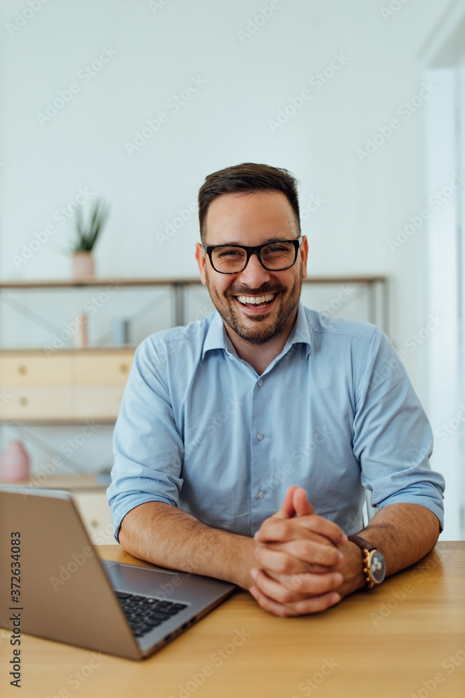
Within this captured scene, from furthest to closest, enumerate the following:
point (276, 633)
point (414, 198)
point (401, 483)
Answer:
1. point (414, 198)
2. point (401, 483)
3. point (276, 633)

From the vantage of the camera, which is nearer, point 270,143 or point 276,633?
point 276,633

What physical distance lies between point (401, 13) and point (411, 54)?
0.26 meters

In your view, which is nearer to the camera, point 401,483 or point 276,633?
point 276,633

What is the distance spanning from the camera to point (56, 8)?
10.6 feet

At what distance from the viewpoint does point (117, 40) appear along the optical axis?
326 cm

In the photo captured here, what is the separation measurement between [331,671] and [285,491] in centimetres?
66

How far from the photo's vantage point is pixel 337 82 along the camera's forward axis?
324 cm

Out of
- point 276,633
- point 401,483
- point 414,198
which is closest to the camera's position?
point 276,633

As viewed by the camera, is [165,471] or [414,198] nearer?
[165,471]

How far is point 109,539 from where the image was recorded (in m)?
3.01

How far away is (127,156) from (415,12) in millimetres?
1664

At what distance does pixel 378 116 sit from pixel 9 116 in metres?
2.09

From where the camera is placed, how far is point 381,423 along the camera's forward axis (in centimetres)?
128

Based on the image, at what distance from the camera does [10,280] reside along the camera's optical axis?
10.1 feet

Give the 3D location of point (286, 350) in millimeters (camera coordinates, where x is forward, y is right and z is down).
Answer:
(1393, 133, 4)

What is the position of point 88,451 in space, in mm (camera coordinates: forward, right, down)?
(3320, -842, 596)

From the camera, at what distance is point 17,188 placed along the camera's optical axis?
3283 mm

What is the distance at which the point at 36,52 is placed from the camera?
325 cm

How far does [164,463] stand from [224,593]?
42 cm

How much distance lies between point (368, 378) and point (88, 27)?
2.92 metres

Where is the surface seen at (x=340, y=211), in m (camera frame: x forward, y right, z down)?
(3.27, 0.62, -0.79)

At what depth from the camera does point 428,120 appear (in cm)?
275
